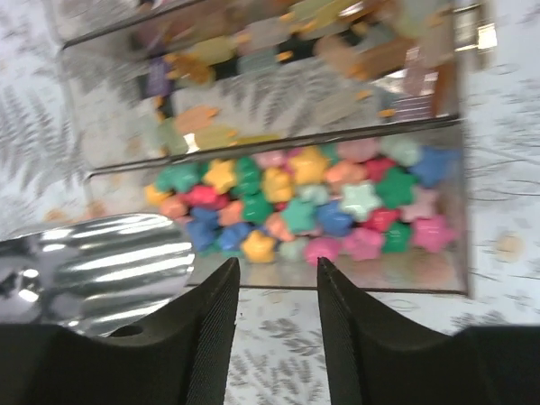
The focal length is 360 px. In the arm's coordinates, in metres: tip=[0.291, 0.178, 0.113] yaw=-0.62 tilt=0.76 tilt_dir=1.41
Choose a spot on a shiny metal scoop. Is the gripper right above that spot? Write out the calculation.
Shiny metal scoop: at (121, 271)
Spot straight below the gripper: (326, 227)
Gap right in the image ≈ -0.097 m
Gap up in the image ≈ -0.020 m
Image right, in the arm's axes = (cos(yaw), sin(yaw)) = (cos(-0.62), sin(-0.62)) = (0.814, -0.581)
Image up, in the arm's axes = (-sin(yaw), cos(yaw)) = (0.581, 0.814)
Move = gap right · image right + gap up · image up = -0.097 · (0.814, -0.581) + (-0.020) · (0.581, 0.814) = (-0.091, 0.040) m
Target = tip + move = (0.291, 0.178) + (-0.091, 0.040) = (0.200, 0.218) m
Distance to move = √((-0.091)² + 0.040²) = 0.099 m
Lined up (within 0.02 m)? 0.099 ≥ 0.02, so no
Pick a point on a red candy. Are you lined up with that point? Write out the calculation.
Red candy: at (377, 166)
Spot straight below the gripper: (326, 227)
Gap right in the image ≈ 0.028 m
Gap up in the image ≈ 0.037 m
Image right, in the arm's axes = (cos(yaw), sin(yaw)) = (cos(-0.62), sin(-0.62)) = (0.814, -0.581)
Image up, in the arm's axes = (-sin(yaw), cos(yaw)) = (0.581, 0.814)
Move = gap right · image right + gap up · image up = 0.028 · (0.814, -0.581) + 0.037 · (0.581, 0.814) = (0.044, 0.014) m
Target = tip + move = (0.291, 0.178) + (0.044, 0.014) = (0.335, 0.192) m
Distance to move = √(0.044² + 0.014²) = 0.046 m
Lined up (within 0.02 m)? 0.046 ≥ 0.02, so no
